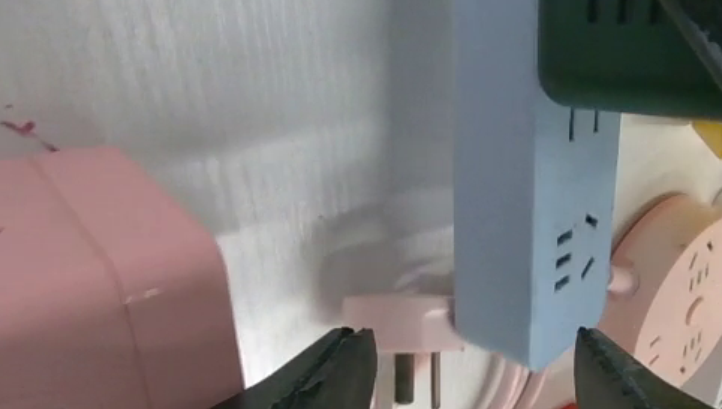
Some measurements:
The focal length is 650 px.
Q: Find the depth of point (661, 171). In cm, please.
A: 27.9 cm.
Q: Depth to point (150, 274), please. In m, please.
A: 0.101 m.
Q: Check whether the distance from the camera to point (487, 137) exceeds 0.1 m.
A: Yep.
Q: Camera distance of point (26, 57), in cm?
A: 13.7 cm.
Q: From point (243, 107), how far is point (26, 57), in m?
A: 0.043 m.
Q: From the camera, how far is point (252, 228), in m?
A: 0.176 m.
